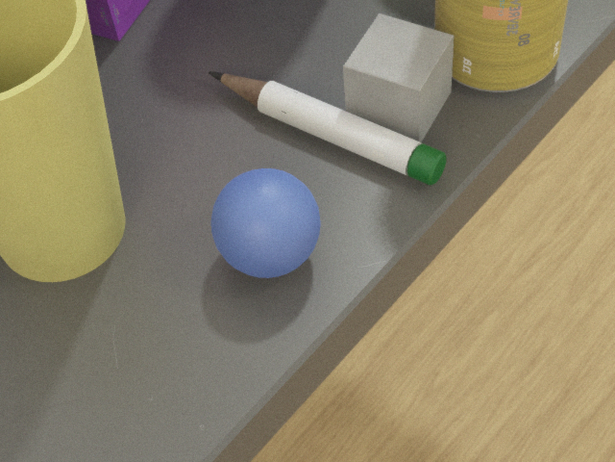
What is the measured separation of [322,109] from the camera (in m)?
0.42

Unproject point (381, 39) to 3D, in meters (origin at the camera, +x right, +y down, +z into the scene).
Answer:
(0.029, -0.075, 0.418)

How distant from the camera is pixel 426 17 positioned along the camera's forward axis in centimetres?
47.1

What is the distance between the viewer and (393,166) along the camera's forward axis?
413mm

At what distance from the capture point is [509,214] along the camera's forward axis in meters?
1.20

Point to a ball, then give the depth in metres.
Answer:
[265,222], 0.365 metres

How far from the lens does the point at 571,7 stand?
1.535ft

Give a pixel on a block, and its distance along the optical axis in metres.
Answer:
(399, 76), 0.406 metres

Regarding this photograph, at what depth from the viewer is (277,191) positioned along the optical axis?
0.37 m

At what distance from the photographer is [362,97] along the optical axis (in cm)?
42.0

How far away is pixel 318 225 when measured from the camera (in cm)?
37.9

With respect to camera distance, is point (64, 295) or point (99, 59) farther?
point (99, 59)

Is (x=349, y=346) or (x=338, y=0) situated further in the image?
(x=338, y=0)

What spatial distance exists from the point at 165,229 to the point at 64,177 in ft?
0.22

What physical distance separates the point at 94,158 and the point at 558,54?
0.20 m

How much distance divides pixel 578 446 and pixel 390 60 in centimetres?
71.8

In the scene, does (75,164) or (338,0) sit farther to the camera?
(338,0)

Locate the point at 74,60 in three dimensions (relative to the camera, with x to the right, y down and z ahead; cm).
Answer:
(-7.1, -5.2, 32.3)

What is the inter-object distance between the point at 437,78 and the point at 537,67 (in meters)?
0.04
